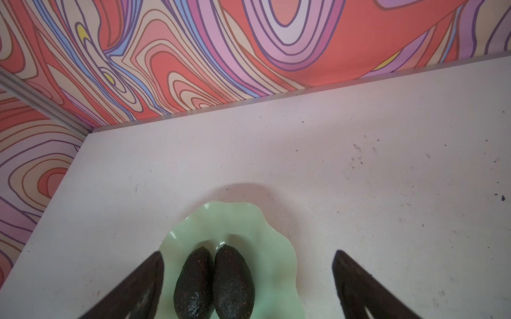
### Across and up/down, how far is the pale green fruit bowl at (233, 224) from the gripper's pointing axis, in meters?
left 0.02 m, then down 0.13 m

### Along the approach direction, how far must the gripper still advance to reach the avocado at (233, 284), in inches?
about 3 in

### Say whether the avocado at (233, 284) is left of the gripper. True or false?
true

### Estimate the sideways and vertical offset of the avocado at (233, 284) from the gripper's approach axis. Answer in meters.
left 0.01 m, then down 0.16 m

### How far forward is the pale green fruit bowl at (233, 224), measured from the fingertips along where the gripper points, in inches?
about 6 in

